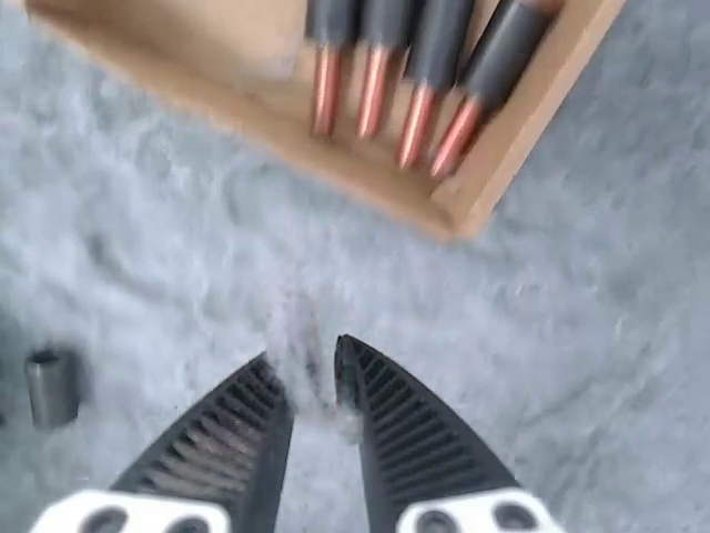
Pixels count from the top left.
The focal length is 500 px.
The depth offset of point x=145, y=438 relative to point x=94, y=200 is 4 centimetres.
Going straight from point x=539, y=82 to point x=53, y=198 covers 19 centimetres.
Out of point x=691, y=242 and point x=372, y=179, closest to the camera is point x=372, y=179.
A straight line from point x=145, y=438 to point x=94, y=200 would be 11 centimetres long.
